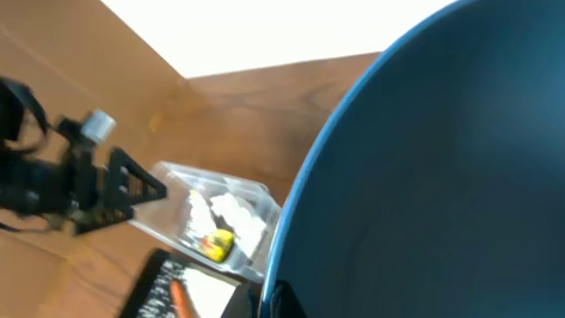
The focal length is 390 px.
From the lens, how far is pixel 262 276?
0.551 meters

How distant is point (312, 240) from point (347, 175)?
0.068 feet

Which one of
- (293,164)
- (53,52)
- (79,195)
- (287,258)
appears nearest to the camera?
(287,258)

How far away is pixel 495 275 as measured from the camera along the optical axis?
14.2cm

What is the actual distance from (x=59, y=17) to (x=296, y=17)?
59.4 centimetres

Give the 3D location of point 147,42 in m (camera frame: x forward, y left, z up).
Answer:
(1.047, 0.371, 0.319)

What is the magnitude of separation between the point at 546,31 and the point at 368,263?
0.298 ft

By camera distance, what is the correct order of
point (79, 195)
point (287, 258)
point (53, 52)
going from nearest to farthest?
point (287, 258) < point (79, 195) < point (53, 52)

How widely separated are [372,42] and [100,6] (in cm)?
69.9

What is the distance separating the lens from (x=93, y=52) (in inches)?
37.76

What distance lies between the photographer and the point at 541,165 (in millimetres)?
145

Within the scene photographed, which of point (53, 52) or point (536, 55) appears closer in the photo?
point (536, 55)

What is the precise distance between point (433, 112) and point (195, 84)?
39.51 inches

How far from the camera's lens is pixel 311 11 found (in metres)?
0.693

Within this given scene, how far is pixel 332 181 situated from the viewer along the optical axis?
107 mm

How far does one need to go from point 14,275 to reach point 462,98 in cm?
102.8

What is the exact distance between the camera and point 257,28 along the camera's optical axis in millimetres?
795

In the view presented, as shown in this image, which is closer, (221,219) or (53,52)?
(221,219)

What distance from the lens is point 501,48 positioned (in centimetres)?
12.6

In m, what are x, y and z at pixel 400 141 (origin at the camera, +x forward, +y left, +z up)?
(0.122, -0.036, 0.005)

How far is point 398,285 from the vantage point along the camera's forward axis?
127 millimetres

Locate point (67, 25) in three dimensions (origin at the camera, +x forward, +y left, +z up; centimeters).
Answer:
(91.2, 52.4, 32.4)

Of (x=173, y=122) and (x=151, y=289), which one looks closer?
(x=151, y=289)
